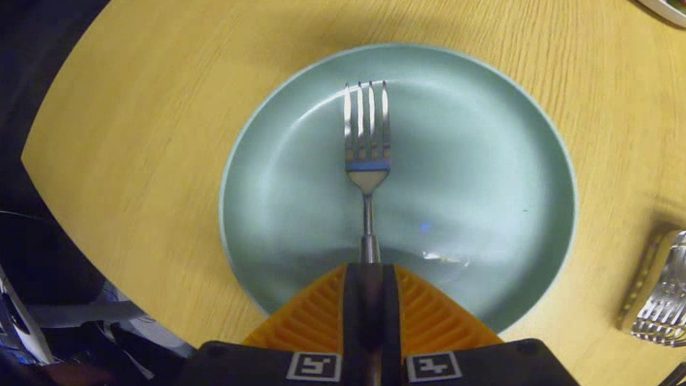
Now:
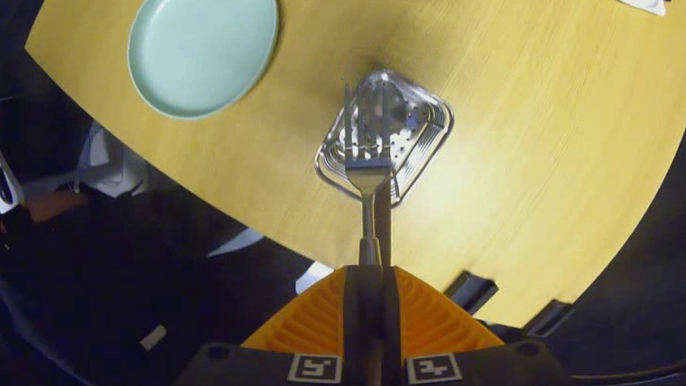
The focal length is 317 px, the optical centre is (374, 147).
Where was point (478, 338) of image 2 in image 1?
on the gripper
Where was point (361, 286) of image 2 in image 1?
on the gripper
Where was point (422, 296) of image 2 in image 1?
on the gripper
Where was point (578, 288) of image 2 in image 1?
out of view
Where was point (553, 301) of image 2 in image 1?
out of view
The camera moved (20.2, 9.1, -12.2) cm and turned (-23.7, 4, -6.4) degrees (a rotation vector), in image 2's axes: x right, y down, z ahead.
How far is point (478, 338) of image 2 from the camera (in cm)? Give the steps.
Match in image 1: it moves with the camera, so can't triangulate
Depth ≈ 7.8 cm
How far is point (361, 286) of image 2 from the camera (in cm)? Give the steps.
Match in image 1: it moves with the camera, so can't triangulate
Depth ≈ 11.7 cm
